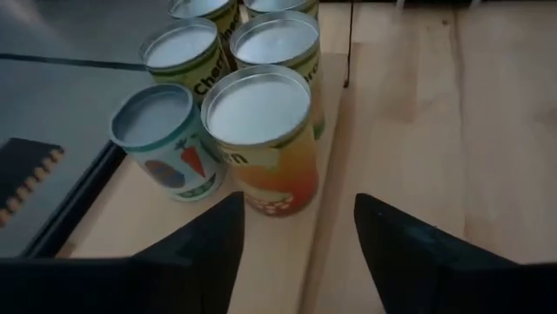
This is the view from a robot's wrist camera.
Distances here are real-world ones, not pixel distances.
(1) If I drew a straight line from point column 204, row 264 to point column 49, row 49, how long would it be? Roughly is fine. Don't use digits.
Solution: one hundred thirty inches
(2) between point column 335, row 86 and point column 204, row 264 which is further from camera
Solution: point column 335, row 86
(3) How far off is point column 204, row 64 from whoever took this picture? Roughly is fine. Don't use digits.
Solution: eight inches
(4) I want to know how far point column 328, row 266 is from the camera. Roughly is fine. Don't use digits.
Solution: nine inches
(5) Could you figure out which of point column 49, row 49 and point column 404, row 47 is farther away?
Solution: point column 49, row 49
(6) What is the direct line distance between point column 328, row 266 and point column 404, row 47? Roughly is fine. Don't use digits.
Solution: twelve inches
(7) Under 20 inches from the camera, point column 433, row 28?
Solution: yep
